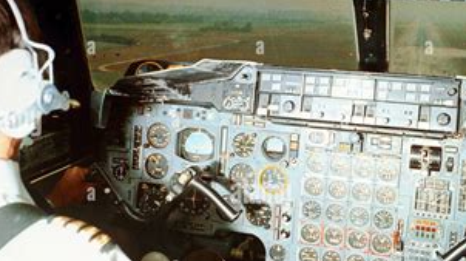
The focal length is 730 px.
How far away from the viewer does the headset earpiece seen at (14, 93) sit? I need it in cm. Return JSON. -> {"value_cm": 92.0}
Depth of point (10, 19) from the viewer? I need it in cm. Return JSON. -> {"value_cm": 89.3}
How far is point (232, 87) from where the picture was taken? I need it in cm. Return JSON. -> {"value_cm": 150.6}
Next, the distance between point (232, 87) and the headset earpiece seen at (14, 93). I need it in cm. Return JSON. -> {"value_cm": 64.8}
please estimate depth for point (43, 260)
I need it in cm. Return JSON. -> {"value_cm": 86.6}
